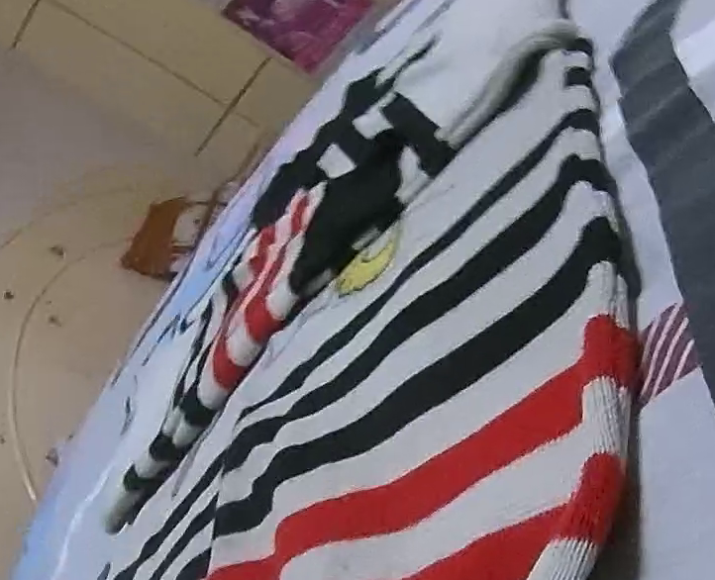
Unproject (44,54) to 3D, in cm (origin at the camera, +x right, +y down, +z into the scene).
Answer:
(-130.0, -100.3, 274.6)

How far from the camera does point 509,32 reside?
354 mm

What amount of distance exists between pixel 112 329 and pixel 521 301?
2.062 metres

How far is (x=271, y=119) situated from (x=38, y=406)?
5.147ft

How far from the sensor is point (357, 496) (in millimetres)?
230

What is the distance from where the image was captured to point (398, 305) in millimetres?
290

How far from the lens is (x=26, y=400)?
5.832 feet

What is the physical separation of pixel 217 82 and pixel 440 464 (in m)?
2.865

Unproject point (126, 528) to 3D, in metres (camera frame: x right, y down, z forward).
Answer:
(-0.174, 0.163, 0.505)

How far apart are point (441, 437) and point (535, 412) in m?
0.039

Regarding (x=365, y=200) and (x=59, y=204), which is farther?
(x=59, y=204)

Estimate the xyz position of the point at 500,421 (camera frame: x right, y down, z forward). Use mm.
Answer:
(37, 34, 189)

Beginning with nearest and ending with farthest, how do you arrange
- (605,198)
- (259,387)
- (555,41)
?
1. (605,198)
2. (555,41)
3. (259,387)

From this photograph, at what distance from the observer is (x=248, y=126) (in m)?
2.957

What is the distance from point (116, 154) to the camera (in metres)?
2.706

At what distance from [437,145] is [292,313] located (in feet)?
0.393

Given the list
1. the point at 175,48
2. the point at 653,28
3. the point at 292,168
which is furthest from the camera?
the point at 175,48

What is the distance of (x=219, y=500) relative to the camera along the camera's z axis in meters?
0.325

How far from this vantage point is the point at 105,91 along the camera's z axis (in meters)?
2.855

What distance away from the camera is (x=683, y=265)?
0.546 ft

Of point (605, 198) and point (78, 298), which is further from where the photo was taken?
point (78, 298)

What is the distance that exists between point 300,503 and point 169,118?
289.1 centimetres
